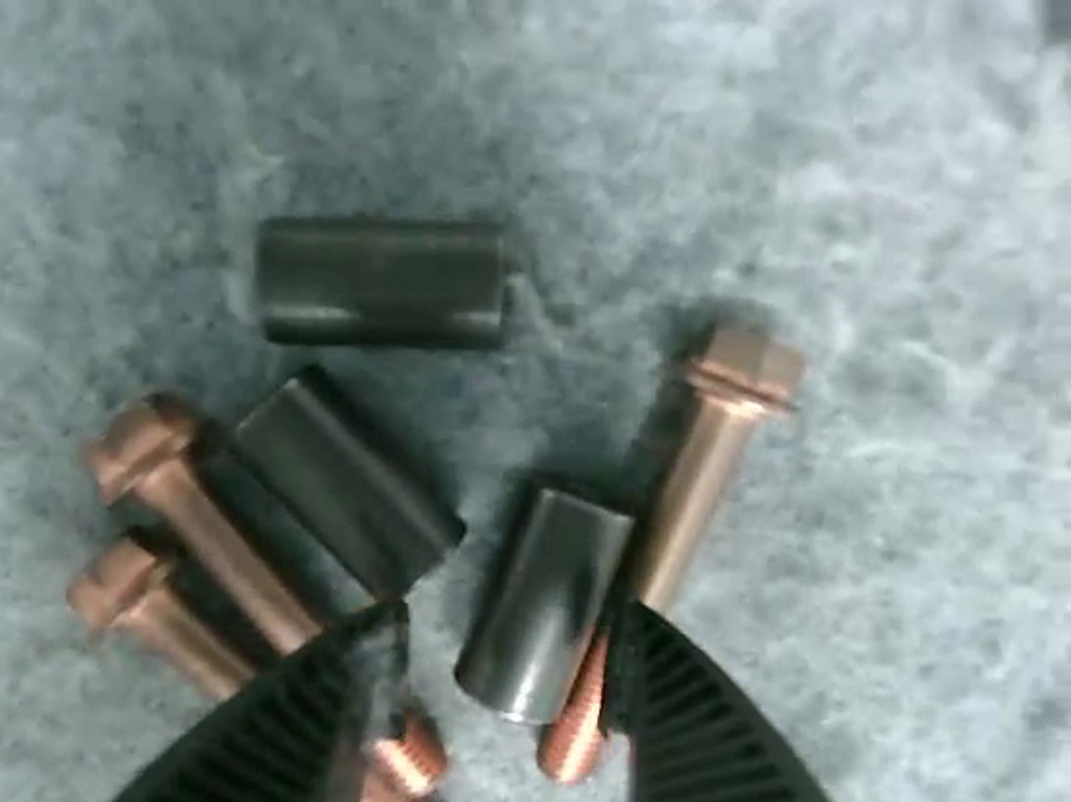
Operator: If you trim the photo inward from its left edge, which gets cut off first, the smooth black cylindrical sleeve at (339, 281) or the copper bolt at (124, 590)?
Robot: the copper bolt
Operator: For someone behind the camera facing the same way, is the copper bolt at (124, 590) on their right-hand side?
Robot: no
